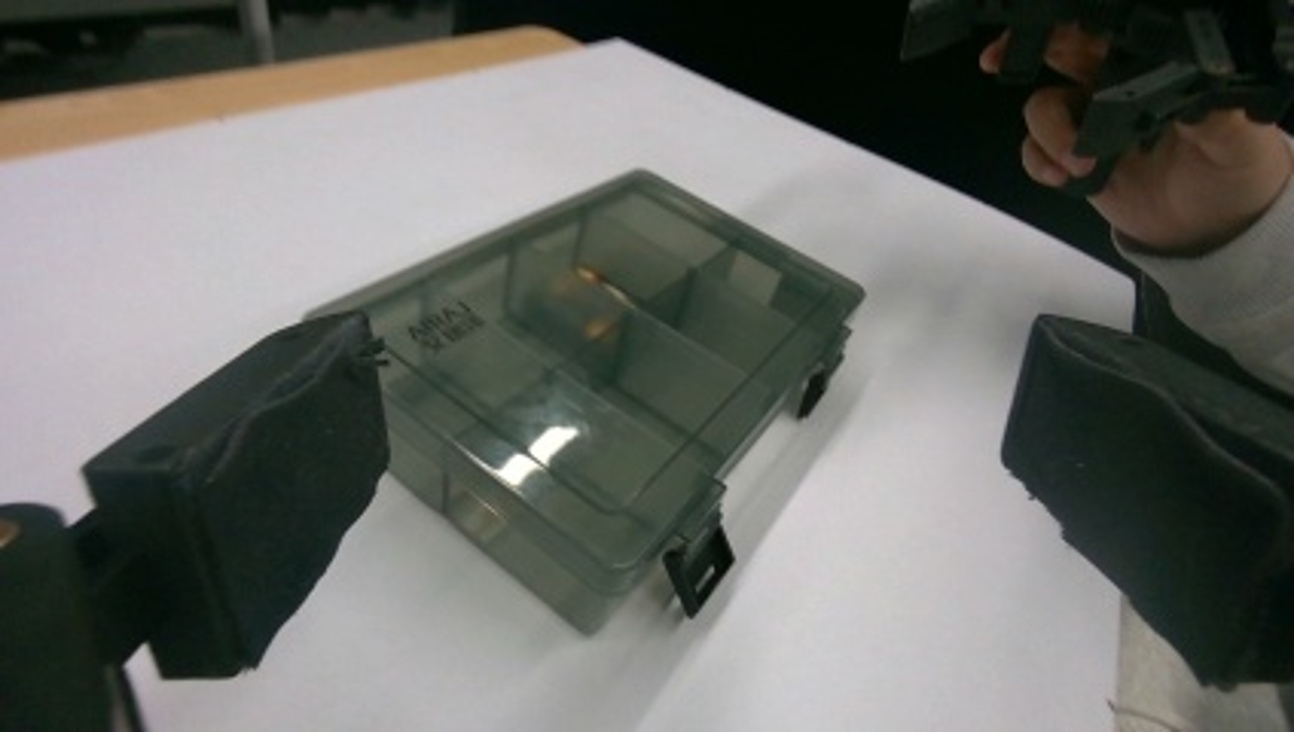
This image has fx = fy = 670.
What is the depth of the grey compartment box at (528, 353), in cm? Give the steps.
Real span ≈ 13.6 cm
Edge pixels: (393, 280), (731, 463)
Span in pixels = √((731 - 393)² + (463 - 280)²) = 384 px
Distance from the camera = focal length · real span / span in pixels = 670 · 13.6 / 384 = 23.7 cm
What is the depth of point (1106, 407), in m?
0.072
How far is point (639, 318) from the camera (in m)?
0.260
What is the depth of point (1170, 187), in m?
0.303
